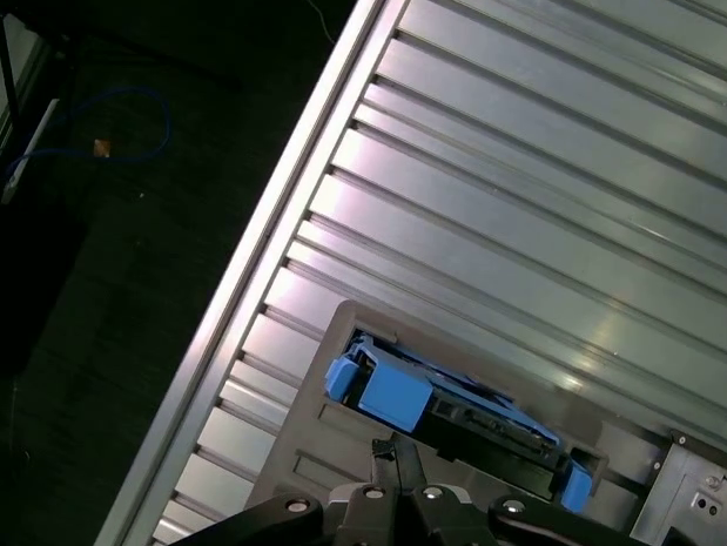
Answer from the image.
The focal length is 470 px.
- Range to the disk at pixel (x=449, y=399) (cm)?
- about 20.0 centimetres
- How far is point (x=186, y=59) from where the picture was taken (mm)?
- about 1180 millimetres
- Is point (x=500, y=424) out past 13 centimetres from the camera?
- yep
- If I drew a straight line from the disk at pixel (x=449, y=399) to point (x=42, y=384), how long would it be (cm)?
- about 128.9 centimetres
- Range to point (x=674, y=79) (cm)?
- about 35.4 centimetres
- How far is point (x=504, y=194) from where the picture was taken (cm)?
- about 35.6 centimetres
